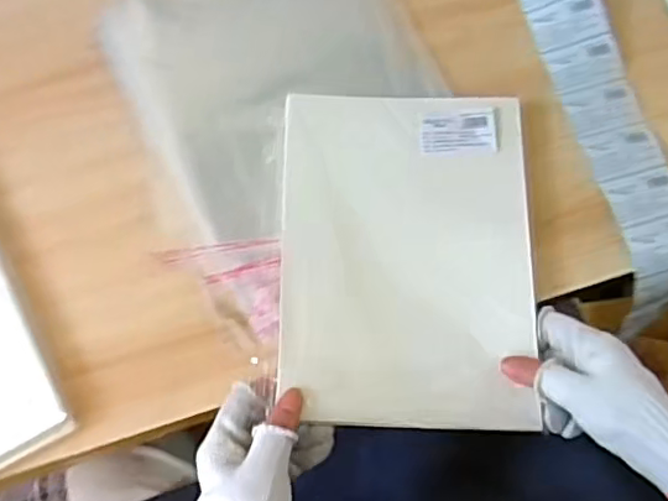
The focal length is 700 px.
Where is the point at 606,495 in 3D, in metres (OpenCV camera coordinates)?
(0.198, 0.178, 0.515)

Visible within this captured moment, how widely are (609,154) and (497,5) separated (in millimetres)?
162

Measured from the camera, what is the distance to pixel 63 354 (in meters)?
0.513

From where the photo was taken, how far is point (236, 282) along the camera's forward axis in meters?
0.532

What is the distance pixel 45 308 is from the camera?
20.43 inches

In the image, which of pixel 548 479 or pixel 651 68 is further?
pixel 651 68

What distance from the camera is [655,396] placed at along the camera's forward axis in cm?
45.0

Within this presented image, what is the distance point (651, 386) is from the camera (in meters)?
0.459

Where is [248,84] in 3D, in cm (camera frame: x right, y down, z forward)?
(-7.3, -14.1, 59.3)

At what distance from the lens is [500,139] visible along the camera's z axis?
0.558 m

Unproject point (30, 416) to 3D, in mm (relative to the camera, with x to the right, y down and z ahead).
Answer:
(-211, 115, 480)

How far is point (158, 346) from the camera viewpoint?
0.525 metres

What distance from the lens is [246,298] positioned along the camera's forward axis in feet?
1.741

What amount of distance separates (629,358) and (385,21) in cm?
33.6

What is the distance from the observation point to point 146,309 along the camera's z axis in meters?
0.530

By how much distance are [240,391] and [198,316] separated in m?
0.086

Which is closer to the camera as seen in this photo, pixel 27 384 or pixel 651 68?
pixel 27 384

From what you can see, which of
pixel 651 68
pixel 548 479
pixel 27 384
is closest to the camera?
pixel 27 384

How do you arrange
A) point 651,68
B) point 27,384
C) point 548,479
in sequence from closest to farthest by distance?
point 27,384 < point 548,479 < point 651,68

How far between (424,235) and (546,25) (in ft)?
0.732

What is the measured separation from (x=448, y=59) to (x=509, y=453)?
0.328m

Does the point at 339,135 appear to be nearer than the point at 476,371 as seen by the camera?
No

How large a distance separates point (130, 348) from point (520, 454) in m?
0.316
